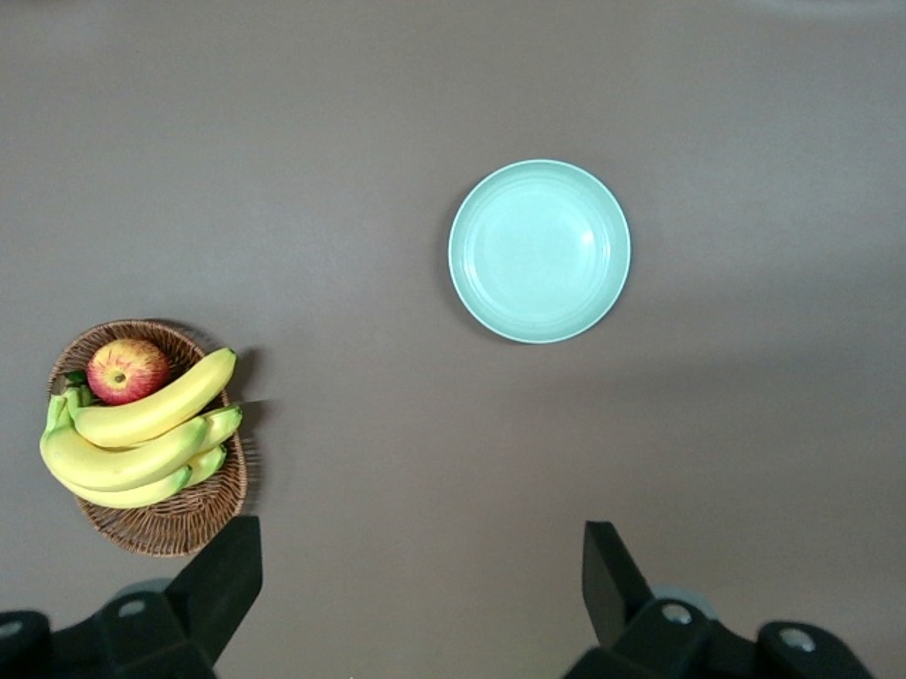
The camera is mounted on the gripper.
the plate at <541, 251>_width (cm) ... 20.1
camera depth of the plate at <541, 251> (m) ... 0.617
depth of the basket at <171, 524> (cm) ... 65.0
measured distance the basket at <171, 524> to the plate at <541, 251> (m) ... 0.541
